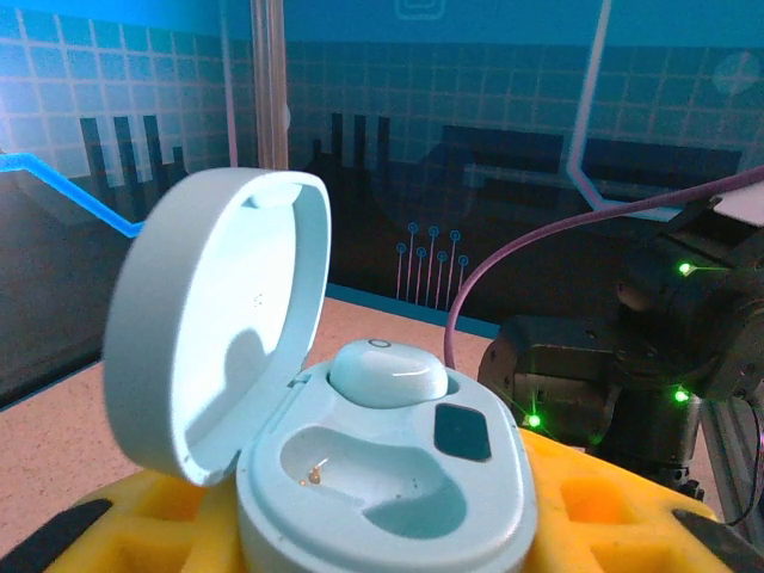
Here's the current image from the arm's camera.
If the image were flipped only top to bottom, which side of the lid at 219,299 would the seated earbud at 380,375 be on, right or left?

Right.

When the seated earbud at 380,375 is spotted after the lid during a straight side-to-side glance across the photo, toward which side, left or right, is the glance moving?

Right.

